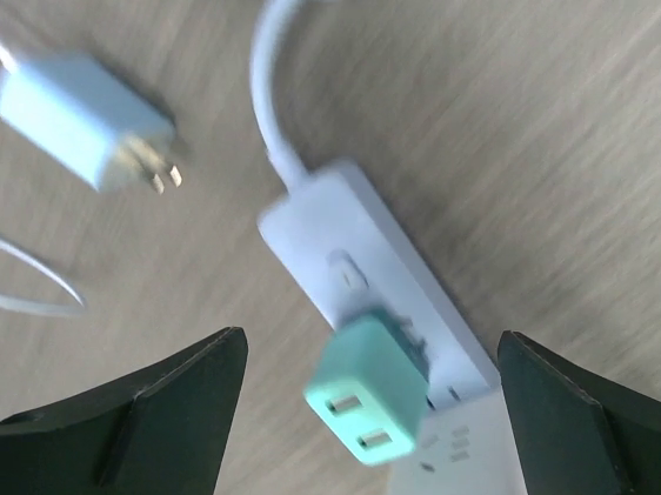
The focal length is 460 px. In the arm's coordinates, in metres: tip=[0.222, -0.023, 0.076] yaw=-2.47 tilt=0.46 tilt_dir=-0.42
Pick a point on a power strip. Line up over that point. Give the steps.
Power strip: at (340, 253)
Going straight down, the gripper lands at: (391, 287)
Gap right in the picture ~ -0.021 m
Gap up in the picture ~ 0.013 m
Picture right, in the arm's axes = (cos(yaw), sin(yaw)) = (cos(-2.47), sin(-2.47)) = (-0.783, -0.622)
Picture up, in the arm's axes = (-sin(yaw), cos(yaw)) = (0.622, -0.783)
Move = gap right * picture right + gap up * picture up = -0.021 * (-0.783, -0.622) + 0.013 * (0.622, -0.783) = (0.025, 0.003) m
New position = tip + move = (0.222, -0.023) + (0.025, 0.003) = (0.247, -0.020) m
Distance to move = sqrt(0.025**2 + 0.003**2) = 0.025 m
Already lined up (within 0.02 m)? 0.025 >= 0.02, so no
